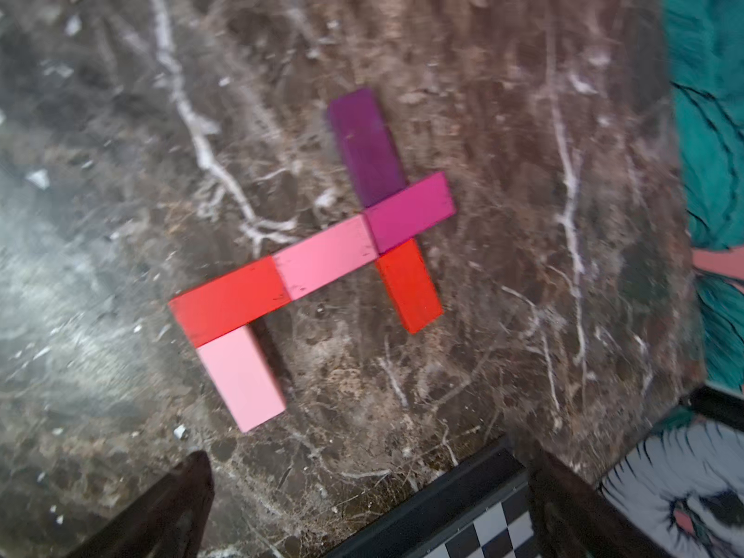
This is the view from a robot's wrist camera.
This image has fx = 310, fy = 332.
Please give distance of the red block seen at (407, 284) from the pale pink block seen at (242, 377). Use mm.
Answer: 120 mm.
Please give distance of the purple block seen at (365, 145) from the letter seen at (326, 256). Use mm.
Answer: 68 mm.
The purple block seen at (365, 145) less wide than 20 mm? Write 1 for yes and 0 for no.
Answer: 0
How long does the pale pink block seen at (242, 377) measure from end to end? Use mm.
Answer: 59 mm.
